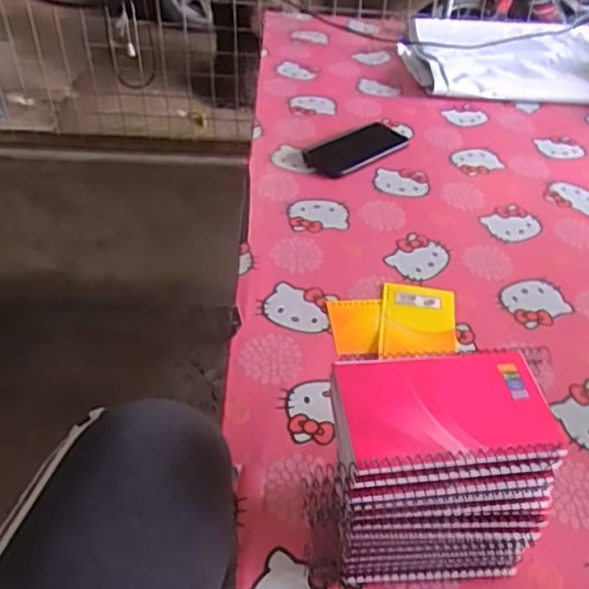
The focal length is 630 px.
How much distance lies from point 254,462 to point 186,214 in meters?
1.201

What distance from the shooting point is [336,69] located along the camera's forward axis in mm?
1170

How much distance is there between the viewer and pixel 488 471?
366mm

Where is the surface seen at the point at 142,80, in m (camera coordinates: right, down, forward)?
(-0.369, -0.525, 1.606)

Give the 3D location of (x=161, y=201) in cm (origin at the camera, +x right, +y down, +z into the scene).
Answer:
(-33.2, -23.3, 163.0)

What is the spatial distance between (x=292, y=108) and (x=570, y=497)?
745 mm

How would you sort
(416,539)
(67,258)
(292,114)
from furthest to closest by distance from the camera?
(67,258)
(292,114)
(416,539)

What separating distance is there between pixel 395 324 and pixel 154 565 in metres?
0.376

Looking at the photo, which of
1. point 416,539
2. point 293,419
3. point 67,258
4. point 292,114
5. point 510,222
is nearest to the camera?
point 416,539

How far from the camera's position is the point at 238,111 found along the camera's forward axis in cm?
170.9

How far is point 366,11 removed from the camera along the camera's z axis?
1404mm

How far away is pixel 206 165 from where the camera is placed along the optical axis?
160.9 centimetres

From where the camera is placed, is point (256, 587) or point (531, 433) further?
point (256, 587)

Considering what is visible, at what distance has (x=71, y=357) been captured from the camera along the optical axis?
1.933 metres

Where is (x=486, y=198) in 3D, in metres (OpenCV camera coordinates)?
(0.267, -0.132, 0.860)

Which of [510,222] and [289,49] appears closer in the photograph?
[510,222]

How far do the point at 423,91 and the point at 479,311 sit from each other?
0.543 m

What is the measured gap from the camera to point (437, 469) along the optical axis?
0.360 m

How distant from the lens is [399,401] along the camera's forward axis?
15.24 inches

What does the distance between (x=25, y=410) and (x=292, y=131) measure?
4.408 ft

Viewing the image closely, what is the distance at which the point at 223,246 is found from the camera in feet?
5.677

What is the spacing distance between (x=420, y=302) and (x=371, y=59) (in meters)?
0.711

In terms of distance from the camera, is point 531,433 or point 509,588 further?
point 509,588
